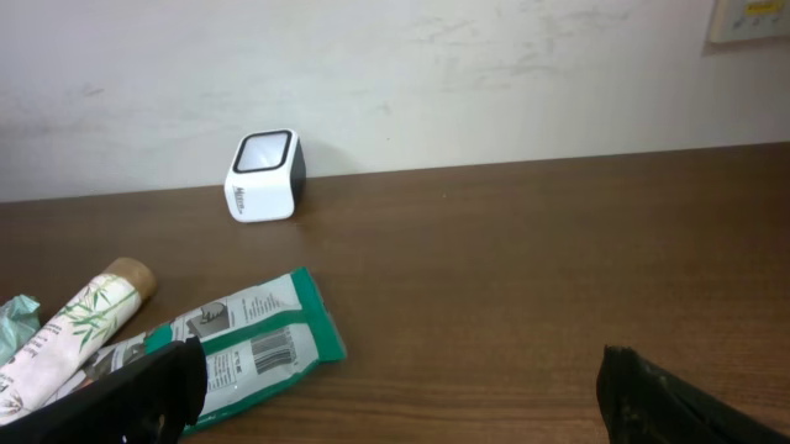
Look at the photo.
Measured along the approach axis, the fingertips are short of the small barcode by 16.8 cm.
